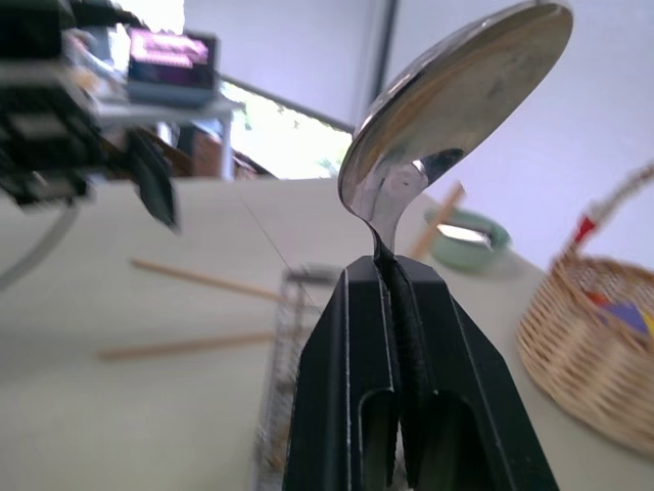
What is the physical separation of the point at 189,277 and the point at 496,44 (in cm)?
45.0

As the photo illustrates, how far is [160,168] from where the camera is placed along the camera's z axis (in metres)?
0.213

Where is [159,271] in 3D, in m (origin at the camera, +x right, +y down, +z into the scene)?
(-0.195, 0.031, 0.484)

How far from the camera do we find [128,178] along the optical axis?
0.694 feet

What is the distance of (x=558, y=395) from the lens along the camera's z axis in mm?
368

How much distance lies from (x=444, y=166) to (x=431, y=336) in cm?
6.4

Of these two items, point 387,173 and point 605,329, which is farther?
point 605,329

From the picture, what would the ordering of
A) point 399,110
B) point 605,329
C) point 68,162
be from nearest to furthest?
1. point 399,110
2. point 68,162
3. point 605,329

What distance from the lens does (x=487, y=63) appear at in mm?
92

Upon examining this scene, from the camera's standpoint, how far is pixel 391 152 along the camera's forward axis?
0.101 m

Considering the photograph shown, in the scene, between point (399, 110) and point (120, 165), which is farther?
point (120, 165)

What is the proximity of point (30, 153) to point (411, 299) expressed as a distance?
21.1 centimetres

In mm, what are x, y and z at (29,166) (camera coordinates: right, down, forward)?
(-147, -40, 201)

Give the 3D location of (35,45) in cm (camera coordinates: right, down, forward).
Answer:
(-13.4, -9.3, 18.6)

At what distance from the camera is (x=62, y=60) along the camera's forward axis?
195mm

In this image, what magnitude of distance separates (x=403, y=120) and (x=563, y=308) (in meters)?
0.348

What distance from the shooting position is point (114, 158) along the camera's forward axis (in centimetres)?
21.4

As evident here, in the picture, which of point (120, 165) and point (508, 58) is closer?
point (508, 58)

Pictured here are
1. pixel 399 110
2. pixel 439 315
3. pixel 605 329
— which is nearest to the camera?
pixel 439 315

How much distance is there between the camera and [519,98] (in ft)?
0.352

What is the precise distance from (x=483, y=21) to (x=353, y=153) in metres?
0.039

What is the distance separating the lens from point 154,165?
21.2 cm

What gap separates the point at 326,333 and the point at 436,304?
0.021 m
